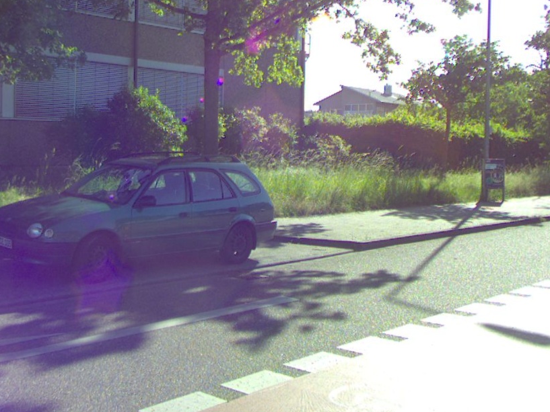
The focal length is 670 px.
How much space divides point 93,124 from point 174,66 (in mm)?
8945

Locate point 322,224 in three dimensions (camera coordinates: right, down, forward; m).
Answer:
(0.85, 0.32, 13.45)

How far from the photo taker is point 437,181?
2334 cm

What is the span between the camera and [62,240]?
283 inches

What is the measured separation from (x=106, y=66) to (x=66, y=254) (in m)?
17.6

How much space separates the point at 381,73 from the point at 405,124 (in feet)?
32.2

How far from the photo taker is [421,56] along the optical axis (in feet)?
84.4

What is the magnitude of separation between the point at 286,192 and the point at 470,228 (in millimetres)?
4056

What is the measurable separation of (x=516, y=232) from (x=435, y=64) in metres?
12.8

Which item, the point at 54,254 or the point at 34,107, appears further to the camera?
the point at 34,107

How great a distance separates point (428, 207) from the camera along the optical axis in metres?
18.0

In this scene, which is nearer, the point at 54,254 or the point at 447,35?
the point at 54,254

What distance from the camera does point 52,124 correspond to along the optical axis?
19.7 meters

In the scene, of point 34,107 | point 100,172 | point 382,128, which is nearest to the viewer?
point 100,172

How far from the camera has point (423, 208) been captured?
1754 cm

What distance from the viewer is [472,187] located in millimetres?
22816

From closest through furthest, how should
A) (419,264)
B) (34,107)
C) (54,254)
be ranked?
(54,254), (419,264), (34,107)

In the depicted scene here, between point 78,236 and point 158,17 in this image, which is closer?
point 78,236

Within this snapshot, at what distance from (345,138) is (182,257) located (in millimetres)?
22399

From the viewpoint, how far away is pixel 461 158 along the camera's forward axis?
3157 cm

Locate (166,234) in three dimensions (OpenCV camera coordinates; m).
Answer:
(-1.35, 0.35, 8.28)

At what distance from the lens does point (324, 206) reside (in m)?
16.1

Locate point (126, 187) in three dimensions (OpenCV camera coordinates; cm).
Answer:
(-216, -25, 956)
